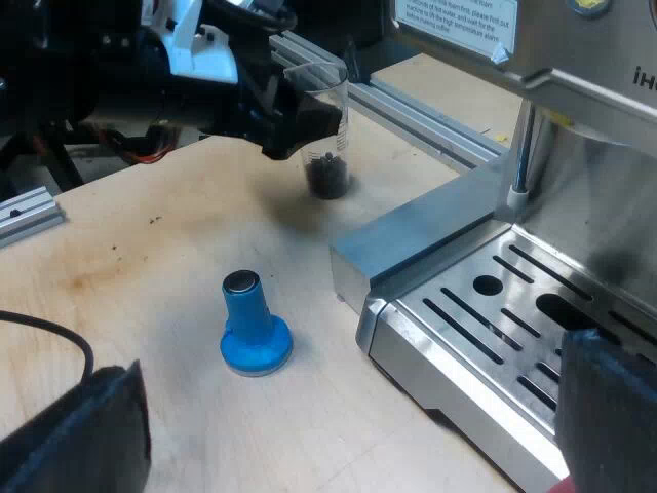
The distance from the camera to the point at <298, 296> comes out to 0.496 m.
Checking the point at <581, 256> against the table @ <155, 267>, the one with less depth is the point at <581, 256>.
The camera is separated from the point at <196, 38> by 0.416 m.
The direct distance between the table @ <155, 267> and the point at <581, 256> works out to 0.337 m.
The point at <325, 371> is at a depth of 0.439 m.
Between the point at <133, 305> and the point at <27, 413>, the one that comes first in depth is the point at <27, 413>.
